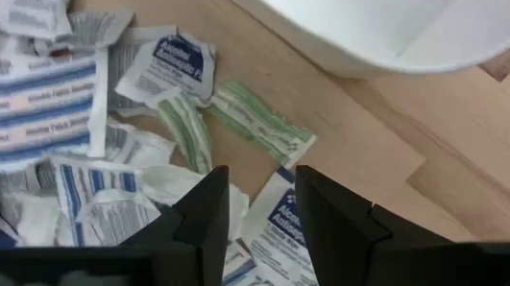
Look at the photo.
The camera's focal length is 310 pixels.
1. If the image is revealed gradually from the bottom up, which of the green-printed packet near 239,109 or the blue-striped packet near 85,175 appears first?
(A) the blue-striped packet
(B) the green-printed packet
(A) the blue-striped packet
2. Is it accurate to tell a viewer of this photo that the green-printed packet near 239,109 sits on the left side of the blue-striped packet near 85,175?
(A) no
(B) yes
(A) no
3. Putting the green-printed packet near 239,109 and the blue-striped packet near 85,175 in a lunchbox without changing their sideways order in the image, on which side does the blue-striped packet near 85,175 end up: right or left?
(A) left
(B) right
(A) left
